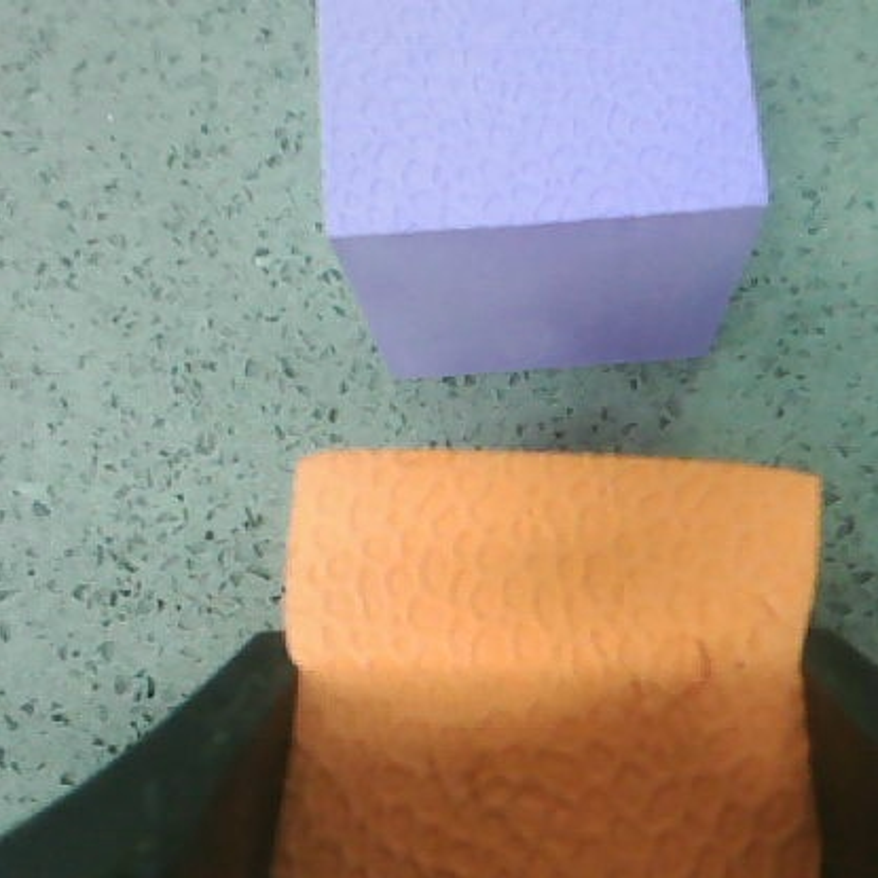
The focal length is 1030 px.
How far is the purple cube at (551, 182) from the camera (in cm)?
14.0
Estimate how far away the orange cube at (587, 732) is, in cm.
10.3
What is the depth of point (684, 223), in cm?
14.3
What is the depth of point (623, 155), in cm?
14.2
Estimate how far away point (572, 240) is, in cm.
14.6
